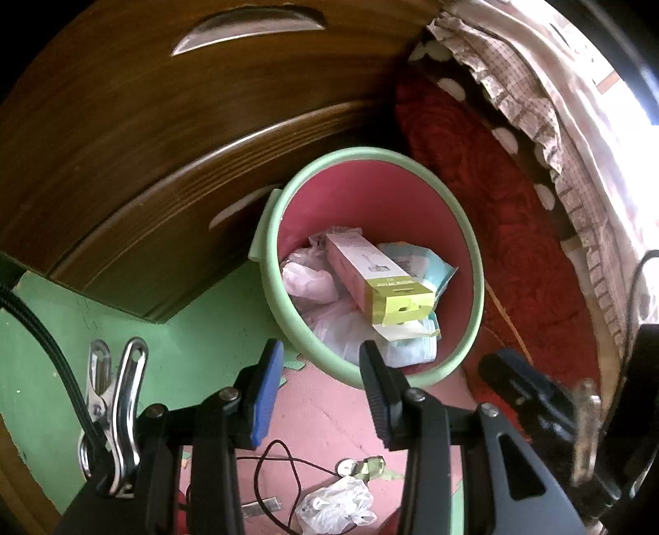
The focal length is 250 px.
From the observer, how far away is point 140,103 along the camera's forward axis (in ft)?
0.253

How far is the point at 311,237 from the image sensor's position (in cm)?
39.0

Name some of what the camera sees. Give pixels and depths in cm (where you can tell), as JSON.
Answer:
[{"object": "light blue packet", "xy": [424, 263], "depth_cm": 28.5}, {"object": "crumpled white bag", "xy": [333, 508]}, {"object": "thin dark cable", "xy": [280, 460]}, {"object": "frilled patterned sheet", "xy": [547, 111]}]

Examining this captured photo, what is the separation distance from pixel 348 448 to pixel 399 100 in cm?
55.4

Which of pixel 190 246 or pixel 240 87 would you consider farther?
pixel 190 246

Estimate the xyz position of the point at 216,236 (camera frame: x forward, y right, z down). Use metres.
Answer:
(0.277, -0.122, -0.051)

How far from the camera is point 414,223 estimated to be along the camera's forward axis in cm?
31.3

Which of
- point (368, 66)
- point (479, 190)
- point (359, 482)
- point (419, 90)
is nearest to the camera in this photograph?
point (368, 66)

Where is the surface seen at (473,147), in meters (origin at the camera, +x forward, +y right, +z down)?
(0.212, 0.170, -0.145)

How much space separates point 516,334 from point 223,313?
494 millimetres

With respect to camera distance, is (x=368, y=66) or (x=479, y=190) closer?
(x=368, y=66)

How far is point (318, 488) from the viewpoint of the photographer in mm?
351

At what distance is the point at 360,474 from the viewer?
0.366 m

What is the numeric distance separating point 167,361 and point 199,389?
0.238ft

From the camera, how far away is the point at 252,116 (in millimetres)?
152

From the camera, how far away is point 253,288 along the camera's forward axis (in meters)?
0.431

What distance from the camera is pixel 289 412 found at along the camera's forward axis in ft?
1.275

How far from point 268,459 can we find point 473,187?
518 mm
